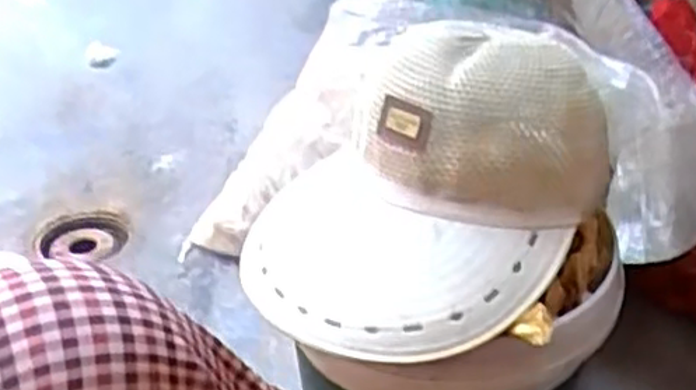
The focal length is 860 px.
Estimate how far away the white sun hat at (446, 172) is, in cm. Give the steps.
Endpoints: (561, 41), (320, 350)
Real size ≈ 26.9 cm
Size in the image = √((561 − 320)² + (350 − 41)²) = 392 px
Distance from the camera = focal length × real size ÷ size in the image = 860 × 26.9 ÷ 392 = 59.0 cm
